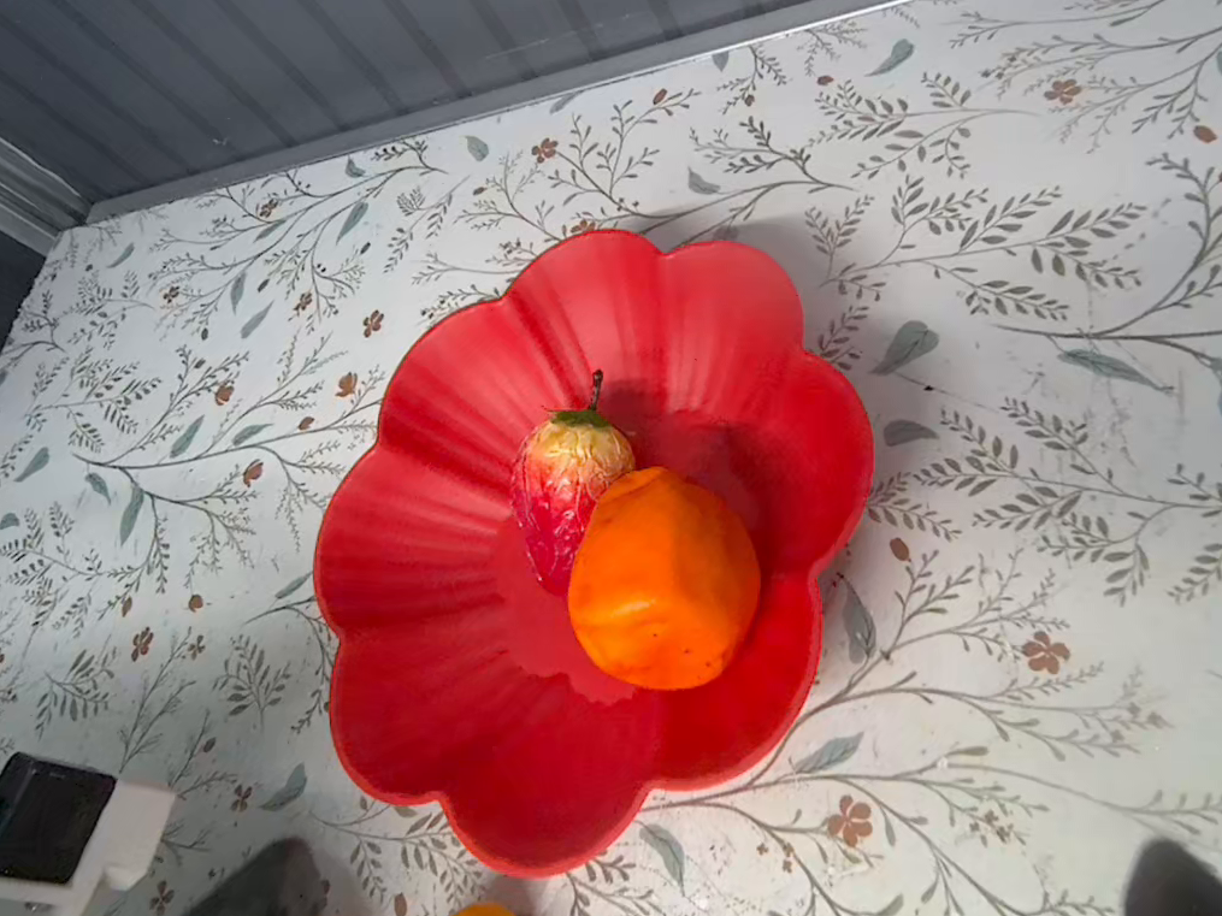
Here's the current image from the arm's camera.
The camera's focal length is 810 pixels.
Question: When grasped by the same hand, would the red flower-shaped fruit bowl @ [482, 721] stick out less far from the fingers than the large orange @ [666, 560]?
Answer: no

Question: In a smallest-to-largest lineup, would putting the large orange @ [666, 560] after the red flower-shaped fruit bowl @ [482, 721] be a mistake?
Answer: yes

